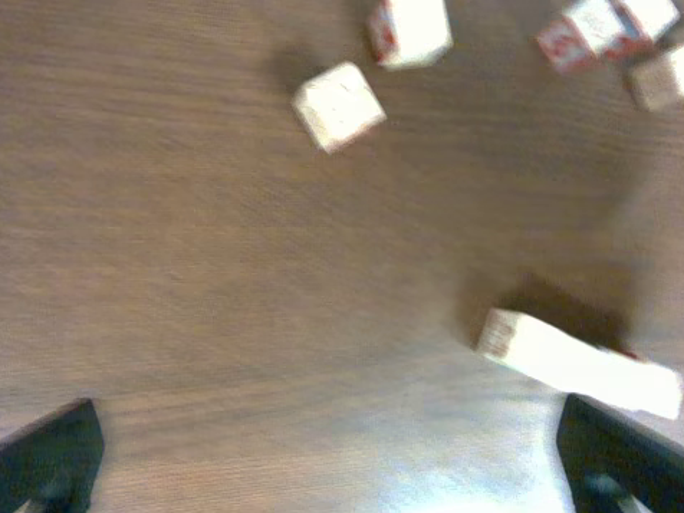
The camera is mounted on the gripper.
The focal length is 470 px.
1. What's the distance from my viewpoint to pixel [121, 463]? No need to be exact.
Approximately 0.23 m
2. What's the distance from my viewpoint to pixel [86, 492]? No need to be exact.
Approximately 0.09 m
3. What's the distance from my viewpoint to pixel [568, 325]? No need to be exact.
Approximately 0.31 m
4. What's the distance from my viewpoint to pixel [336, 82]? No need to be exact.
Approximately 0.24 m
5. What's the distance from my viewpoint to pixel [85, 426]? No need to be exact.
Approximately 0.08 m
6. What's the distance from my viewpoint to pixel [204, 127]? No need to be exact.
Approximately 0.25 m
